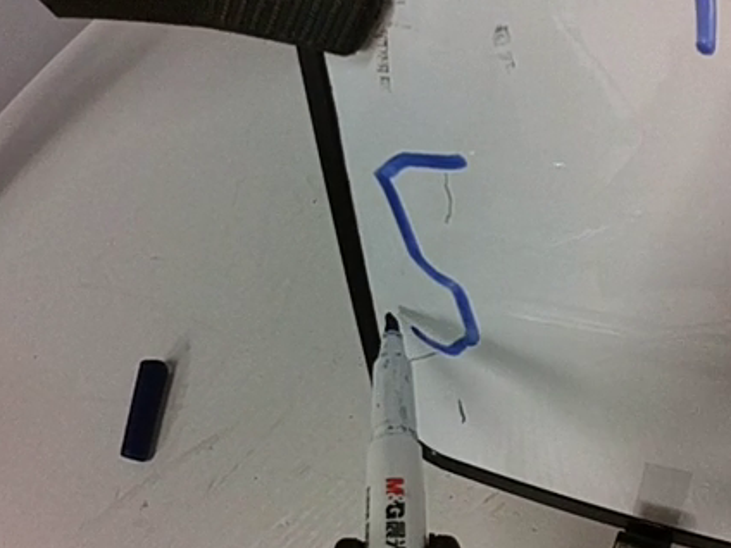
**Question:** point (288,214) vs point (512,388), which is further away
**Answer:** point (288,214)

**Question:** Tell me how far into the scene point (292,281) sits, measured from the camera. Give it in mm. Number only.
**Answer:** 240

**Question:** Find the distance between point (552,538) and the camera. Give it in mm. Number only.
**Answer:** 156

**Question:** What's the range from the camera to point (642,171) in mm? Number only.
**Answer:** 86

